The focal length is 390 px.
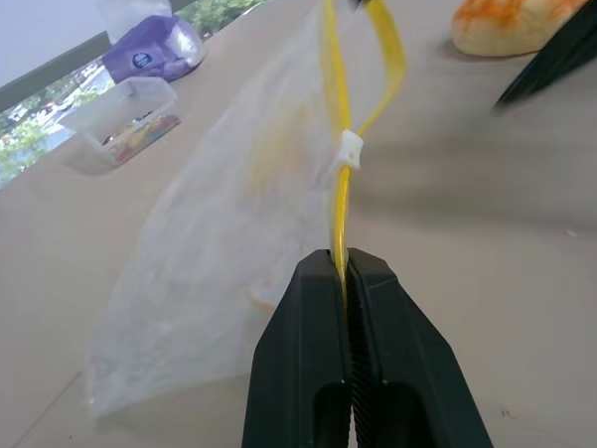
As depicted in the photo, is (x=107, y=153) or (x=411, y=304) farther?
(x=107, y=153)

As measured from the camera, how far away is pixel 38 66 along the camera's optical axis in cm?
58.7

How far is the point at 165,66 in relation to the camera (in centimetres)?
50.2

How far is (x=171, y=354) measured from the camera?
167 millimetres

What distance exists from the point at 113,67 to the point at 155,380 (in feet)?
1.516

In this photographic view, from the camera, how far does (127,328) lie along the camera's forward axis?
0.187m

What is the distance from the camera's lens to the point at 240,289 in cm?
18.0

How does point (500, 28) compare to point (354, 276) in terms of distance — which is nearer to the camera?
point (354, 276)

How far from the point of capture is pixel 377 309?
69 mm

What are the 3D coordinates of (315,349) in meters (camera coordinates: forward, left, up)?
(0.062, -0.003, -0.020)

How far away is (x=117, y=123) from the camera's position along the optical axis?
428 mm

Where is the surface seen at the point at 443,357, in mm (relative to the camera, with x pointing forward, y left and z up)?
(63, -24, -22)

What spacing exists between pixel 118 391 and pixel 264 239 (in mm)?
92

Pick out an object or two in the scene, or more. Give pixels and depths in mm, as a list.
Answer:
- domed orange bun (517, 20): 248 mm

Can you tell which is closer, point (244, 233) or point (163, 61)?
point (244, 233)

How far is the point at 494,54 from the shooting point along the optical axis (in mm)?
270

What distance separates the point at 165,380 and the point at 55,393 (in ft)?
0.200

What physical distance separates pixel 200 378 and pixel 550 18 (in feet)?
0.929
